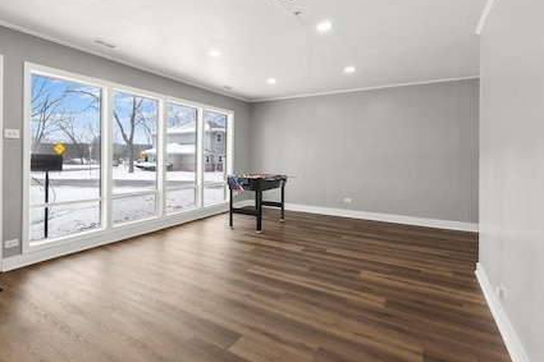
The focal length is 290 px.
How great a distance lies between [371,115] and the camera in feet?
21.2

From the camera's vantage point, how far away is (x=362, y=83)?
19.9ft

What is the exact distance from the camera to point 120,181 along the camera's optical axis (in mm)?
4255

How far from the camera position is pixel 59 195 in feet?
11.7

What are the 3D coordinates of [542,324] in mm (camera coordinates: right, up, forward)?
(1338, -721, 1812)

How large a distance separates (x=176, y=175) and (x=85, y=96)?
2.17 metres

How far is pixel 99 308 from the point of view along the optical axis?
2315mm

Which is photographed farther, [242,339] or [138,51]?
[138,51]

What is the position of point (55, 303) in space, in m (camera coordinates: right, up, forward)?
(-1.90, -1.07, 2.32)

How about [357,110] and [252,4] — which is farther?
[357,110]

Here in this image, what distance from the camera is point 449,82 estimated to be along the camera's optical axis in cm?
589

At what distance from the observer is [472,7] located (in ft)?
9.92

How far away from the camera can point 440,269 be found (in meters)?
3.82

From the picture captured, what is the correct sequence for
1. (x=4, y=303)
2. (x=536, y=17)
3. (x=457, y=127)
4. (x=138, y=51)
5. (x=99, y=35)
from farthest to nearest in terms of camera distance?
1. (x=457, y=127)
2. (x=138, y=51)
3. (x=99, y=35)
4. (x=4, y=303)
5. (x=536, y=17)

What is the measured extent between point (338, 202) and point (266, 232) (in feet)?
7.64

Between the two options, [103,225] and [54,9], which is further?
[103,225]

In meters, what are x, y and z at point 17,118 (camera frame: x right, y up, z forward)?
(-2.94, 0.72, 2.87)

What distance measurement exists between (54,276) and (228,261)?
1931 mm

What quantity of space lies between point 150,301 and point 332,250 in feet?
8.55

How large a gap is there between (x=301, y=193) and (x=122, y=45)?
4982 mm

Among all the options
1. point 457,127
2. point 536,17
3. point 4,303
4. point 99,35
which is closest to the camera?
point 536,17

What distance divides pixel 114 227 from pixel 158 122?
194 centimetres

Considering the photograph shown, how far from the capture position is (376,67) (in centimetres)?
498
